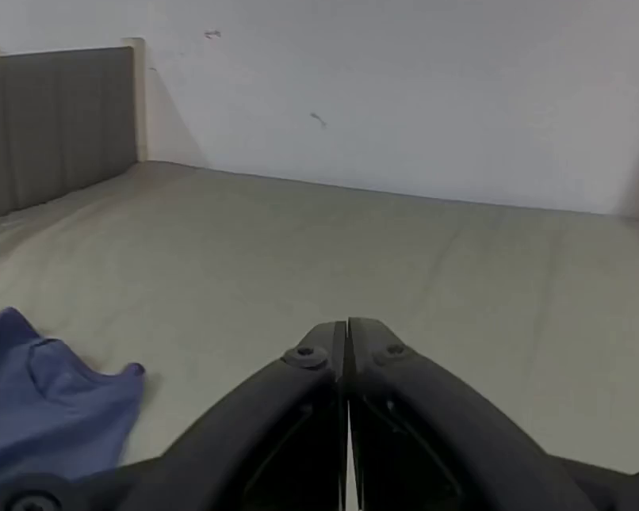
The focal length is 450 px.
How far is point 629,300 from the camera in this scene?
0.638 metres

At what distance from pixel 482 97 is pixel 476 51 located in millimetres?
114

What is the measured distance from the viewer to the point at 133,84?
1231 mm

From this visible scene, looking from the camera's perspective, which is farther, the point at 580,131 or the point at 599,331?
the point at 580,131

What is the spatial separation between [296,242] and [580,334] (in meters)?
0.528

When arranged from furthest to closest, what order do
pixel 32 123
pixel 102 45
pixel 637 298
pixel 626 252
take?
pixel 102 45 → pixel 32 123 → pixel 626 252 → pixel 637 298

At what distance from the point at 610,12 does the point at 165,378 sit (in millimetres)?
1122

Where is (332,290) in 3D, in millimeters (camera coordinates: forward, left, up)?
(714, -20, -56)

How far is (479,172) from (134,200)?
0.849 m

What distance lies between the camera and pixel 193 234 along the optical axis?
2.881 ft

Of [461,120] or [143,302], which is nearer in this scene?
[143,302]

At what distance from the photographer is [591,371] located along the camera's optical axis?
509 millimetres

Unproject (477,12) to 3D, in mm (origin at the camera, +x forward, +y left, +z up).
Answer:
(889, -370, 551)

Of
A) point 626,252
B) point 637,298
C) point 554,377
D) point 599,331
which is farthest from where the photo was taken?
point 626,252

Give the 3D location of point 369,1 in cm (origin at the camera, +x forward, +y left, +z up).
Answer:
(96.5, -11.7, 61.0)

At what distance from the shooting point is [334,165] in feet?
3.894

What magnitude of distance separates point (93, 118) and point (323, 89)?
25.29 inches

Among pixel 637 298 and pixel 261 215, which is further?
pixel 261 215

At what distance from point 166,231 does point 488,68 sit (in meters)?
0.810

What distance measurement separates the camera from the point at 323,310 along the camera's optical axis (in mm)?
664

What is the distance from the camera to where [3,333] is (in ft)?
1.686

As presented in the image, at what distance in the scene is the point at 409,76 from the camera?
39.93 inches

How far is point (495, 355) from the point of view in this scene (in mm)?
562
